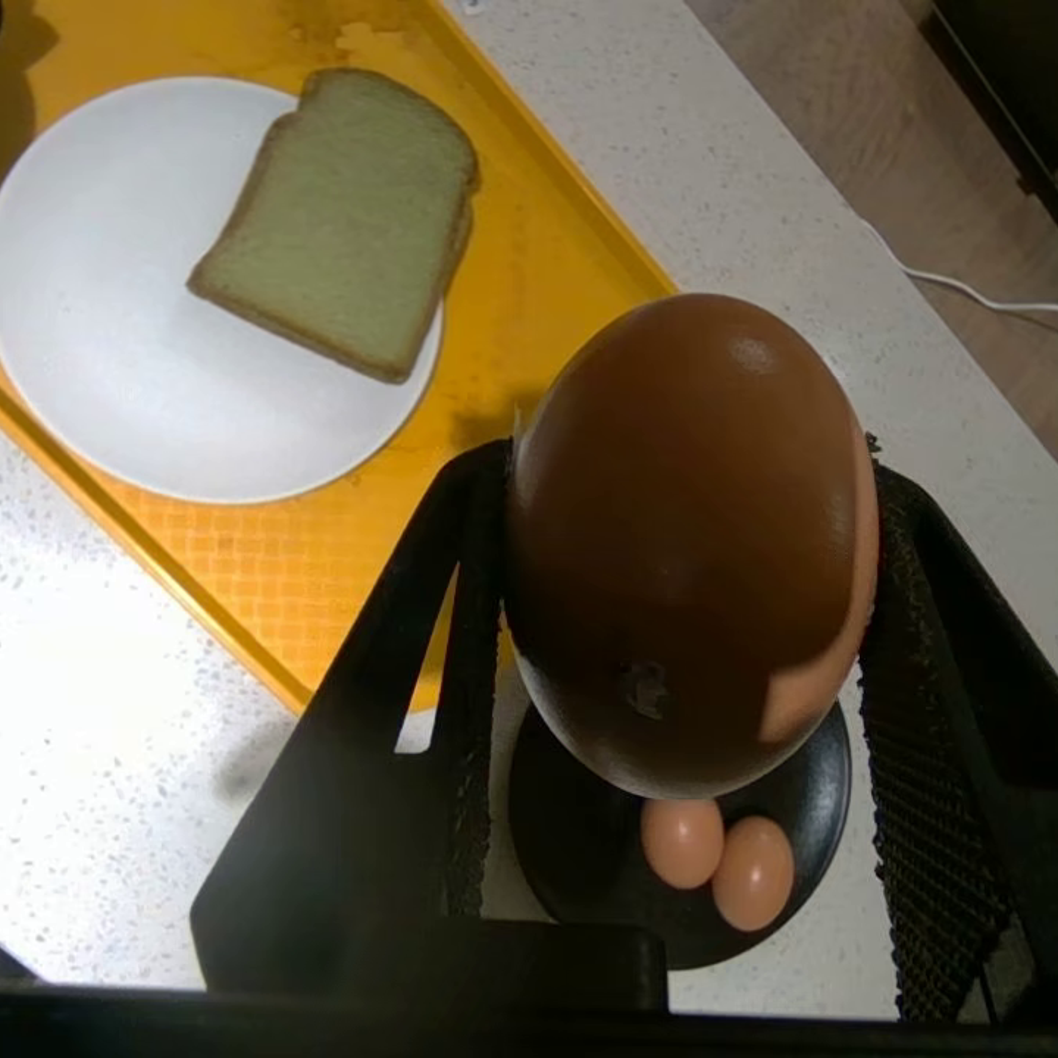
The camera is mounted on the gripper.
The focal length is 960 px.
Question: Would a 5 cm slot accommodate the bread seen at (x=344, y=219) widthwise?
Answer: nope

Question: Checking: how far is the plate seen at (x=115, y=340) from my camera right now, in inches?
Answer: 17.2 in

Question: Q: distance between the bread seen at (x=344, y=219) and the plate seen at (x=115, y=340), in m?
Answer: 0.119 m

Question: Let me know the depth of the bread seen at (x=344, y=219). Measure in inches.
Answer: 17.2 in

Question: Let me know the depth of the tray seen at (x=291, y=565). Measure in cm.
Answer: 45.6 cm

